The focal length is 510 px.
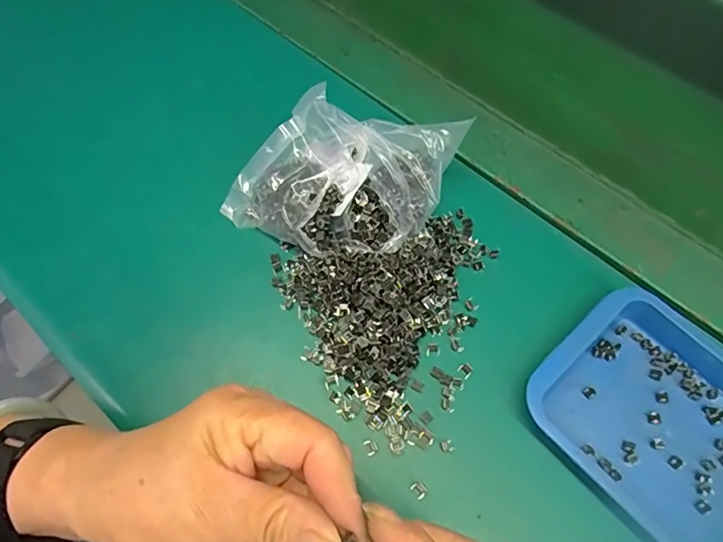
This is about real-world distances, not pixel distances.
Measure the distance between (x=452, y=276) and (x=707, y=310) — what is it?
0.567 ft

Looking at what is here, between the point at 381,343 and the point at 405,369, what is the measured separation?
0.075ft

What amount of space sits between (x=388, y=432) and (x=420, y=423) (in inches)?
0.83

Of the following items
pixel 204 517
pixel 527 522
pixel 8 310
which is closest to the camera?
pixel 204 517

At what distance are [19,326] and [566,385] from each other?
0.98 metres

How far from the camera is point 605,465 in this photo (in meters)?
0.30

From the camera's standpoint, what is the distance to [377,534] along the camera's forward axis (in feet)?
0.58

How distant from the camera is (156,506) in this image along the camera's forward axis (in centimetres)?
18.6

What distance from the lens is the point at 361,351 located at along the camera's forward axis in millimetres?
320

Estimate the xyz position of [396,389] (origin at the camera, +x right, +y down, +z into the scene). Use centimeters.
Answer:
(2.2, 7.4, 31.6)

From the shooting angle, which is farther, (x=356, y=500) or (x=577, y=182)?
(x=577, y=182)

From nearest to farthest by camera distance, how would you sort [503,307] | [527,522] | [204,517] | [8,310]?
1. [204,517]
2. [527,522]
3. [503,307]
4. [8,310]

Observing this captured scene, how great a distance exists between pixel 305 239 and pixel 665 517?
269mm

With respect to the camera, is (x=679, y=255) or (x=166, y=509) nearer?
(x=166, y=509)

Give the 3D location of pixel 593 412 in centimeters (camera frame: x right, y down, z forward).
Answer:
(14.3, 8.7, 31.2)

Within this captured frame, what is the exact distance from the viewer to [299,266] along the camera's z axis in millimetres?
354

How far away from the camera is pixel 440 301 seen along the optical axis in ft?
1.11

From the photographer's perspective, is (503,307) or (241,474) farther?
(503,307)

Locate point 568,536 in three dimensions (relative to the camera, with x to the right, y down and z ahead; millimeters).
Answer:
(123, 158, 301)

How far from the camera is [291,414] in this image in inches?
7.58

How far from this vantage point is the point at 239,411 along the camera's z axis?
19.4 centimetres

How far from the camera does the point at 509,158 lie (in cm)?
39.4

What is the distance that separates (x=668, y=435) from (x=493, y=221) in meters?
0.18
